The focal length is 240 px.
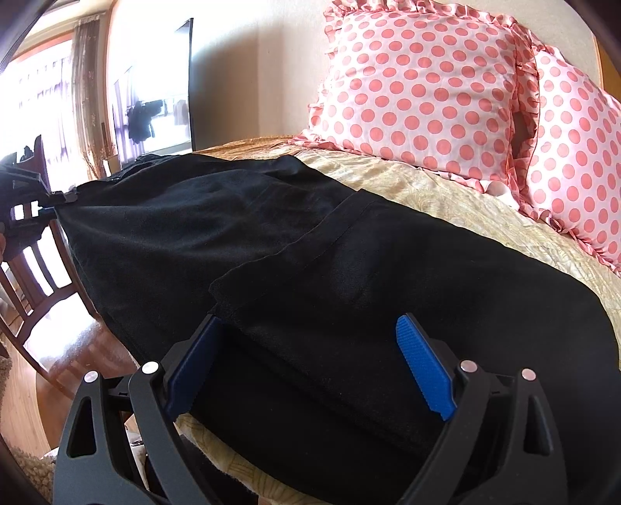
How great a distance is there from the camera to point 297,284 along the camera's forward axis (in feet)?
0.43

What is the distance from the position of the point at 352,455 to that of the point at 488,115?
0.50 meters

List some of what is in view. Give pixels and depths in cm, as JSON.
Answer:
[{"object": "pants", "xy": [349, 272], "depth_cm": 14.0}]

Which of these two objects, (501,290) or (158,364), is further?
(501,290)

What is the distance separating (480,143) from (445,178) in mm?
102

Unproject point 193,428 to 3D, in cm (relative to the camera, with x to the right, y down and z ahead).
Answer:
(-5.2, 7.8, 7.5)

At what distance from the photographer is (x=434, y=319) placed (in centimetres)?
11.8

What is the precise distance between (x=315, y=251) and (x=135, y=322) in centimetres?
12.0

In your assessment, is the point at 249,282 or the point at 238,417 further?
the point at 249,282

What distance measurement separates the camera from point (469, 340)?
10.5 centimetres

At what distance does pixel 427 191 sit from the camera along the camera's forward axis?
295 mm

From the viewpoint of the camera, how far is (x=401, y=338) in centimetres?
10.5

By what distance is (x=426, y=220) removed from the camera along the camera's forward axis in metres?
0.17

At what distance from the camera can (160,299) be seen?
0.392 feet

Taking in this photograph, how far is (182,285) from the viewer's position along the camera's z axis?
0.422 ft

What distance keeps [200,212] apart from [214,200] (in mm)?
20

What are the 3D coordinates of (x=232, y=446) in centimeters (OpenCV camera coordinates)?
(-3.2, 7.9, 7.0)

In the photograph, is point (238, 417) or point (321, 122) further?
point (321, 122)
